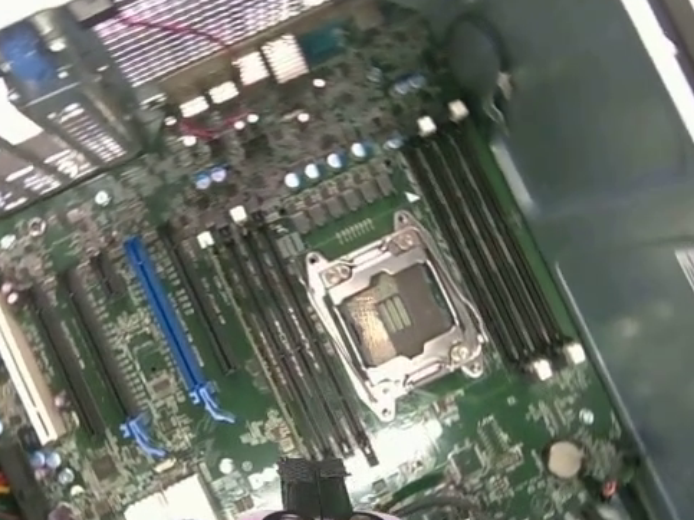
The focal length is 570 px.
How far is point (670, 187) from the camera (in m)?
0.200
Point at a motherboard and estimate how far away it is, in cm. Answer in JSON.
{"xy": [309, 277], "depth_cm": 31.8}
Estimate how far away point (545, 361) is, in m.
0.303
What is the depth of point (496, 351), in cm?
31.9
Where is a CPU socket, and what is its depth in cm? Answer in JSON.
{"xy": [403, 323], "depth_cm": 31.9}
